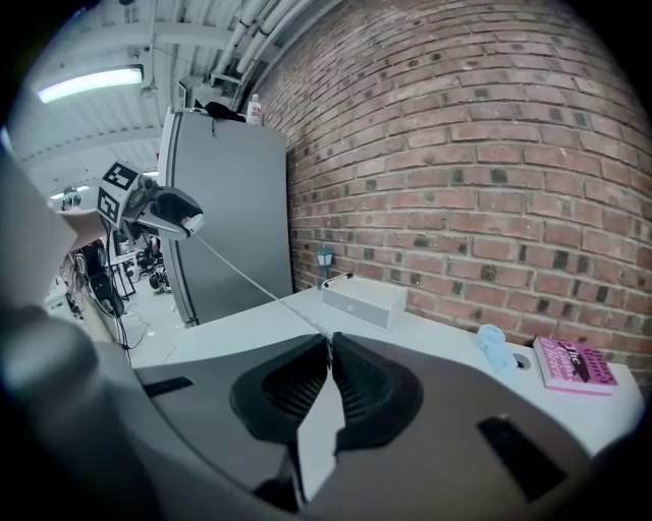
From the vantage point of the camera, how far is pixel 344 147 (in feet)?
1.655

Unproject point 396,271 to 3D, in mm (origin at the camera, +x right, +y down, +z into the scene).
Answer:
(212, 38, 466)

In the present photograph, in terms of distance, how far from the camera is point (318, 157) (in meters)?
0.609

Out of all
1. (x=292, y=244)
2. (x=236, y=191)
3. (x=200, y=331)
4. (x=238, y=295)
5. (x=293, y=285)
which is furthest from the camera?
(x=293, y=285)

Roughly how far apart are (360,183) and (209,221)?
58.0 centimetres

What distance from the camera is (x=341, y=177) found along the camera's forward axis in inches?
21.47

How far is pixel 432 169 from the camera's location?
0.330 meters

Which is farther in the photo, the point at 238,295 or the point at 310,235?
the point at 310,235

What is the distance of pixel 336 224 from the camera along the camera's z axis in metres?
0.610

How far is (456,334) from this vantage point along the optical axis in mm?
316

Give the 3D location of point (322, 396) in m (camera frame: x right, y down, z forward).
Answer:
(-0.013, 0.235, 0.211)

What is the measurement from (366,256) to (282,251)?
42.9 cm

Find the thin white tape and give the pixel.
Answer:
[254,283]

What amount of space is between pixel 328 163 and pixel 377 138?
229 millimetres

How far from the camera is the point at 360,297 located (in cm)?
42.1

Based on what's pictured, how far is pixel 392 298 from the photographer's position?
0.395 metres

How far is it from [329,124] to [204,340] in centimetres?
88.5

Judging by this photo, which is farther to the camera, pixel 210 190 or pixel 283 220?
pixel 283 220
